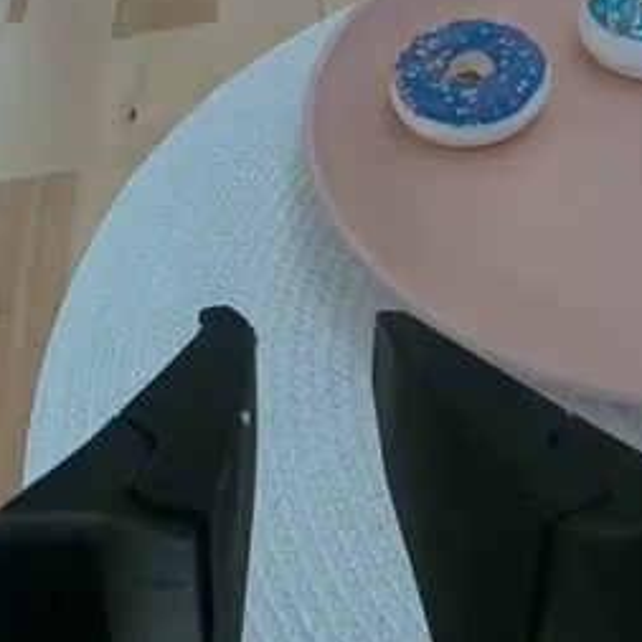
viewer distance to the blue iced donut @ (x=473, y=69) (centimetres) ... 26.1
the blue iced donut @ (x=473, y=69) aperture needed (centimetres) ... 4.7
